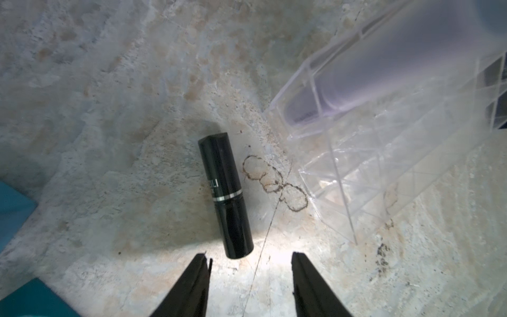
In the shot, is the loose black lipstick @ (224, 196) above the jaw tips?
yes
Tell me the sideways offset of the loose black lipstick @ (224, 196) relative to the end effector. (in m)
0.016 to the left
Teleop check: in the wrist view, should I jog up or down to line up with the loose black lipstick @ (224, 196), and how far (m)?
0.020 up
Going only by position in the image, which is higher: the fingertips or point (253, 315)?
the fingertips
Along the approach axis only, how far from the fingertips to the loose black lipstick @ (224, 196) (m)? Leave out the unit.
0.027
